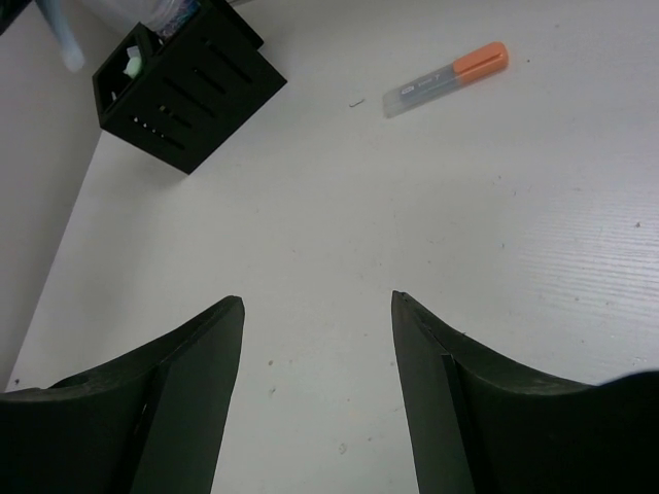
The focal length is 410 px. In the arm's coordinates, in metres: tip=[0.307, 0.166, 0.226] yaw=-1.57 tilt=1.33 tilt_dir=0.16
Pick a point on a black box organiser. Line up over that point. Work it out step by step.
Black box organiser: pixel (204, 79)
Spot straight below the gripper: (464, 364)
Gap right in the picture: about -0.225 m
Gap up in the picture: about 0.321 m
Picture right, in the arm's axes = (cos(yaw), sin(yaw)) = (cos(-1.57), sin(-1.57)) = (0.001, -1.000)
Picture up, in the arm's axes = (-sin(yaw), cos(yaw)) = (1.000, 0.001)
Move = gap right * picture right + gap up * picture up = -0.225 * (0.001, -1.000) + 0.321 * (1.000, 0.001) = (0.321, 0.225) m
New position = tip + move = (0.307, 0.166) + (0.321, 0.225) = (0.628, 0.391) m
Distance to move = sqrt(0.321^2 + 0.225^2) = 0.392 m
Already lined up (within 0.02 m)? 0.392 >= 0.02, so no
